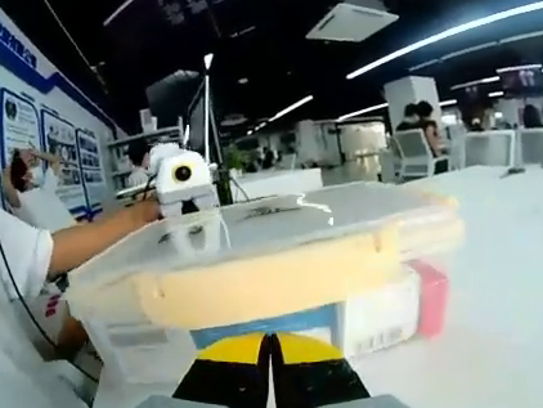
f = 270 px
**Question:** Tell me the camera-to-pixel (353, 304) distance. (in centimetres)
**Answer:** 14.2

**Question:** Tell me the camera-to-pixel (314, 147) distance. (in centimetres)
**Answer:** 486.6

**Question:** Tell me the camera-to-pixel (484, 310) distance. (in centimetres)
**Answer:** 15.2

